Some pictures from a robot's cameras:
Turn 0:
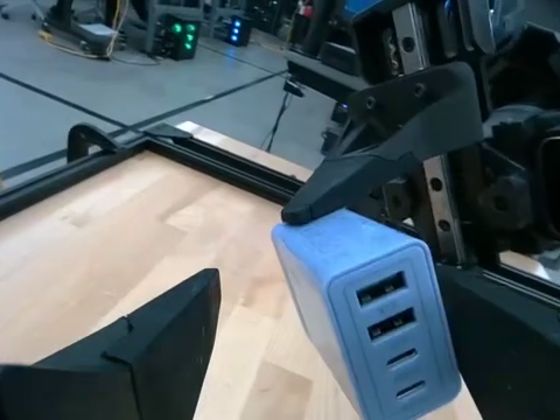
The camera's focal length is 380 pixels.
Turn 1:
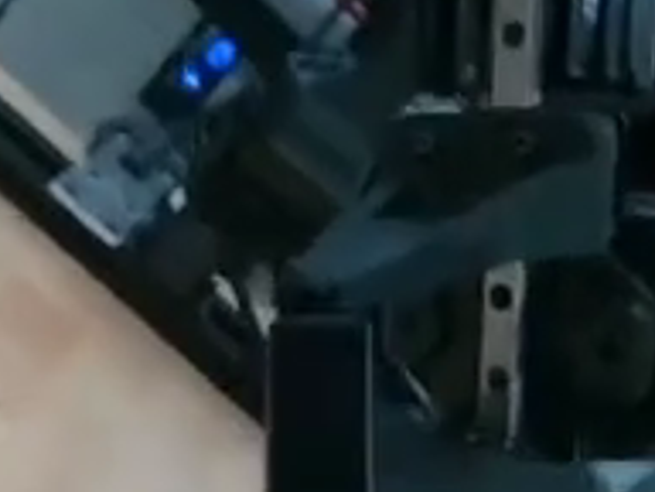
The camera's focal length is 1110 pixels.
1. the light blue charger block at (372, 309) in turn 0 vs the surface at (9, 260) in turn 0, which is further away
The surface at (9, 260) in turn 0 is the farther one.
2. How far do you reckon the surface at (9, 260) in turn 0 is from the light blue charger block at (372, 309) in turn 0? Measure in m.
They're about 0.374 m apart.
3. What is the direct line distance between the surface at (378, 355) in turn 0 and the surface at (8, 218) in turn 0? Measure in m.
Roughly 0.428 m in a straight line.
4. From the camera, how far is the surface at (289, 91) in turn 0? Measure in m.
That's 1.111 m.
